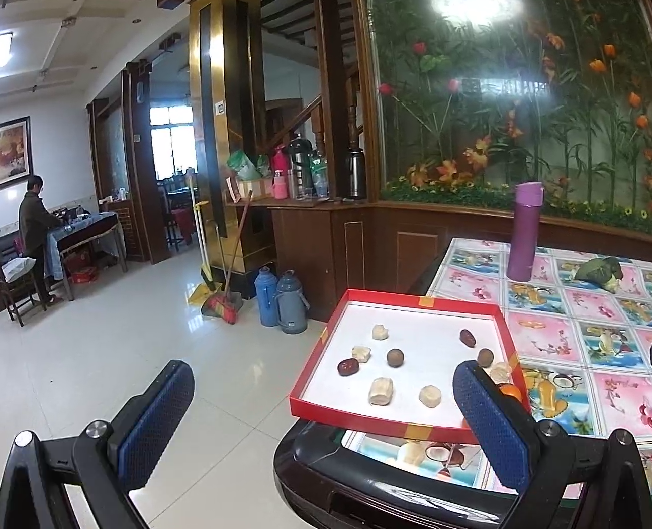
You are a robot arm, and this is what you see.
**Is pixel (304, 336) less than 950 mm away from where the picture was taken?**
no

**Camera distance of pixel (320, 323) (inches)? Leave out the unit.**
76.8

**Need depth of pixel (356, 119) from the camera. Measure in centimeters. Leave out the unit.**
178.4

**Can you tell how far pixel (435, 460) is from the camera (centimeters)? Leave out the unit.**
24.5

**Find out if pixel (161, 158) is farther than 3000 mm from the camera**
yes

